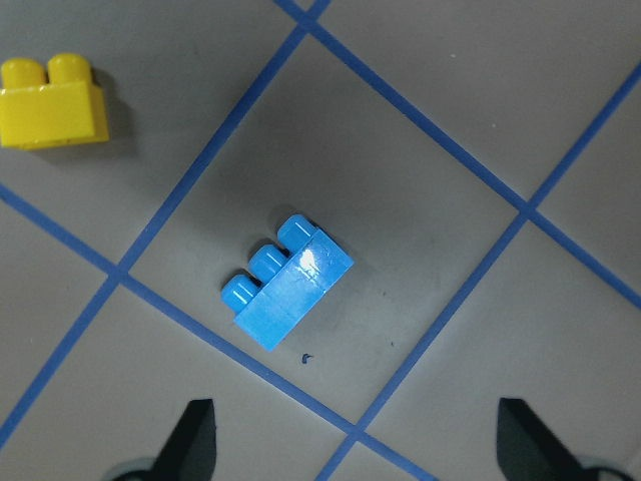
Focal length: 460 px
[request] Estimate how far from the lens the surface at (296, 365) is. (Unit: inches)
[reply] 15.3
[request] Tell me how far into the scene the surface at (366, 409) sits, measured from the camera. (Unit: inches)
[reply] 15.8
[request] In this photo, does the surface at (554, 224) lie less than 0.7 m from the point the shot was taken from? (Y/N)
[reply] Y
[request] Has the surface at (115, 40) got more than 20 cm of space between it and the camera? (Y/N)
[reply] Y
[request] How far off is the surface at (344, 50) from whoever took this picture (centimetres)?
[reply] 36.0
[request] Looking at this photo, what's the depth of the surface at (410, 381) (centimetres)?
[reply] 40.2
